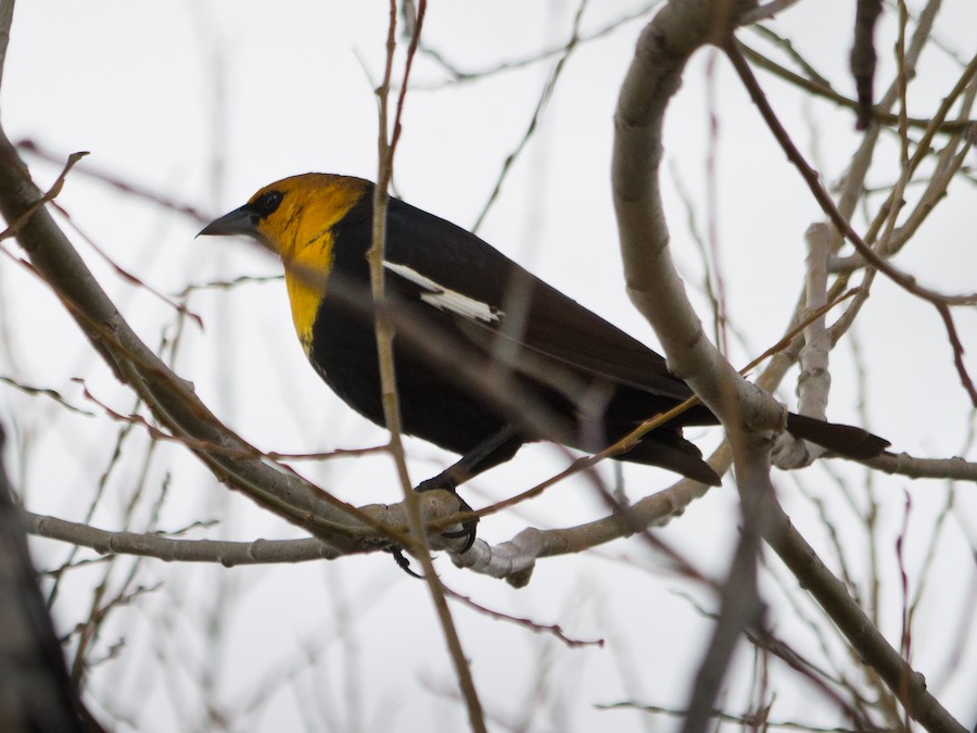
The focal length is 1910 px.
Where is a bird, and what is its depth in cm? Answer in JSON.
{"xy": [469, 336], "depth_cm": 61.9}
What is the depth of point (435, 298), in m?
0.641
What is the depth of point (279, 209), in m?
0.738
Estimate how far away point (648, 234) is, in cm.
43.3
